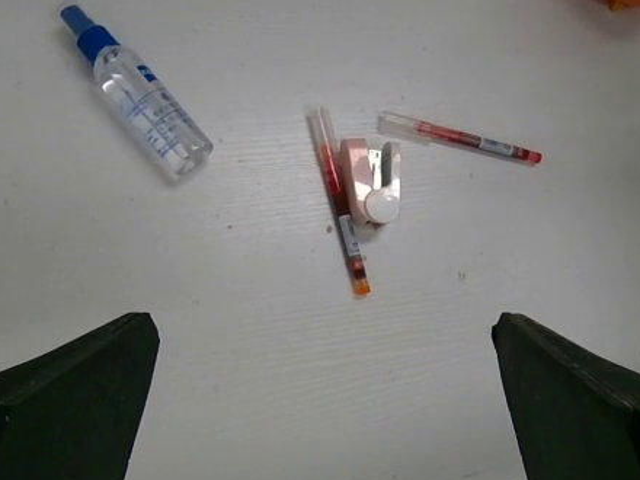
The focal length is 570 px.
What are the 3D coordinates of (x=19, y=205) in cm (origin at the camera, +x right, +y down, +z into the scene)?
(-18.4, -2.1, 35.8)

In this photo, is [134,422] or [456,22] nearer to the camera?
[134,422]

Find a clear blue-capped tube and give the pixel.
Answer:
[146,109]

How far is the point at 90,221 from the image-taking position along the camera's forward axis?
366 millimetres

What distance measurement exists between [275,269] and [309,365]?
0.225ft

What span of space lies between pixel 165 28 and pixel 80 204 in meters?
0.139

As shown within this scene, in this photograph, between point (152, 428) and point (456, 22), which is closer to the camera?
point (152, 428)

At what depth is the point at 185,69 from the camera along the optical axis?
0.406m

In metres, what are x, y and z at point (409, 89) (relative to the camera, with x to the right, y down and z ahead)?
(0.071, -0.118, 0.450)

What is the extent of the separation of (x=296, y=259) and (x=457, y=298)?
125 millimetres

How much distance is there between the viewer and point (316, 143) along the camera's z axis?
419mm

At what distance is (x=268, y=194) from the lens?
0.401 m

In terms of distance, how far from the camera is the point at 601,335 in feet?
1.464

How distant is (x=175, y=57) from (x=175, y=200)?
0.103 metres

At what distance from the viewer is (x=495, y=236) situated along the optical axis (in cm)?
44.1

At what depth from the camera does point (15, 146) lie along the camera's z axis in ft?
1.198

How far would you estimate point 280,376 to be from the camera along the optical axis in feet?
1.229

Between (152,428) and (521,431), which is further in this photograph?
(152,428)
